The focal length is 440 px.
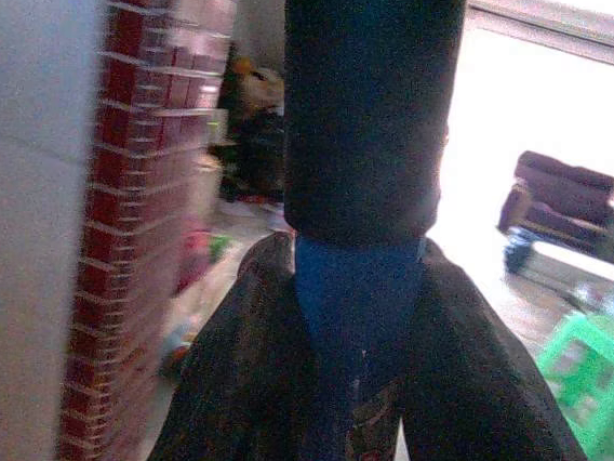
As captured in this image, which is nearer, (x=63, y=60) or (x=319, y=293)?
(x=319, y=293)

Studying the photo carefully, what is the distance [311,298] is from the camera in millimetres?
70

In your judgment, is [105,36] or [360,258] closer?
[360,258]

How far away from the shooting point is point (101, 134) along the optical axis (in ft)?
1.536

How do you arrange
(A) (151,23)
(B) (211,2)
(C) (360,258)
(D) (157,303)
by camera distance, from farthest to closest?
(D) (157,303)
(B) (211,2)
(A) (151,23)
(C) (360,258)

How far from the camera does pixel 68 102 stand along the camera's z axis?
0.465 m

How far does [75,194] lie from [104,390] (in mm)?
282

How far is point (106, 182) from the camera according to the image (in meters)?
0.486

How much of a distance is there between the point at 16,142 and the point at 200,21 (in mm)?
255

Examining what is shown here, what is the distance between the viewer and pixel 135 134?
468 mm

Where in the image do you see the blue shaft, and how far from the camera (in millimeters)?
(347, 327), 69 millimeters

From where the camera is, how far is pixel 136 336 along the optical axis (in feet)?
2.165

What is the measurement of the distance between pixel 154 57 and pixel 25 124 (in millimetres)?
175

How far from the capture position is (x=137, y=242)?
0.559m

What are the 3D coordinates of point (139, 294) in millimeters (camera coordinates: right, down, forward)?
(-236, 91, 622)

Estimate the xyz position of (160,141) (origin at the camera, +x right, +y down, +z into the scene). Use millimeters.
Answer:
(-176, -107, 527)

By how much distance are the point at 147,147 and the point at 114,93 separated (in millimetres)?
72

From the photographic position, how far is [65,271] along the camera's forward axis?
1.765ft
